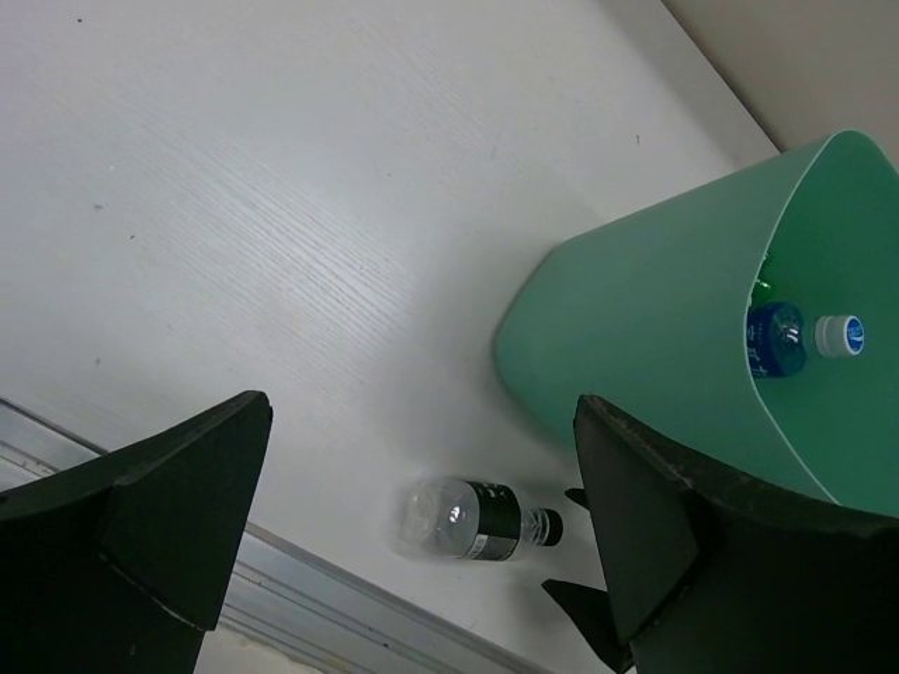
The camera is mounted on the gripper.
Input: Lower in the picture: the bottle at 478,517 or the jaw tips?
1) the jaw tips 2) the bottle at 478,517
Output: 2
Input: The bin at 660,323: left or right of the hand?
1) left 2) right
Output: 2
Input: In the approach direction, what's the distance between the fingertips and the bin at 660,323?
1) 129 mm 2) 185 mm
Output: 1
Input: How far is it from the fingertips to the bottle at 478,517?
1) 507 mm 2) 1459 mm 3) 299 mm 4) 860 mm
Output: 3
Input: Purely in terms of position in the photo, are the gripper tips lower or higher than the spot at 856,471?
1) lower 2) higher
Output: 2
